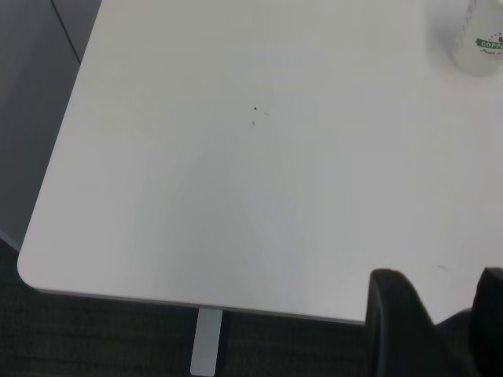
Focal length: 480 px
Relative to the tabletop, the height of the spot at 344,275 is 0.0 cm.
